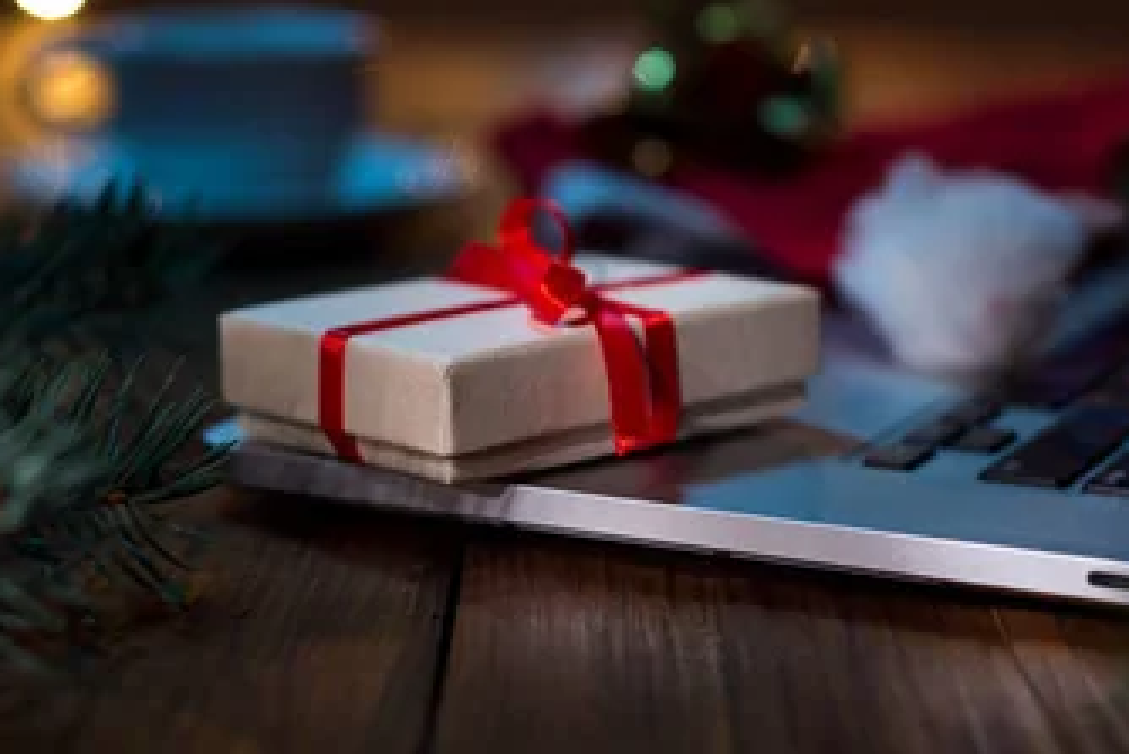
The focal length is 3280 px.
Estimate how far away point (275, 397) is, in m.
0.72
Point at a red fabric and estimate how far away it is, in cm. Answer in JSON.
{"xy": [965, 143], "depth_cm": 109.5}
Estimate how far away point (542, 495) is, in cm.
69.2
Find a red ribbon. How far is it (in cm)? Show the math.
Pixel: (552, 309)
Edge pixels: (329, 329), (674, 336)
Apparent span = √((674 - 329)² + (336 - 329)²) = 345 px
Actual span ≈ 7.6 cm
Depth = focal length × actual span / apparent span = 3280 × 7.6 / 345 = 72.3 cm
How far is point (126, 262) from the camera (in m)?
0.78
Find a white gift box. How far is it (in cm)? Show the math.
Pixel: (505, 366)
Edge pixels: (228, 387), (816, 346)
Apparent span = √((816 - 228)² + (387 - 346)²) = 589 px
Actual span ≈ 12.7 cm
Depth = focal length × actual span / apparent span = 3280 × 12.7 / 589 = 70.7 cm
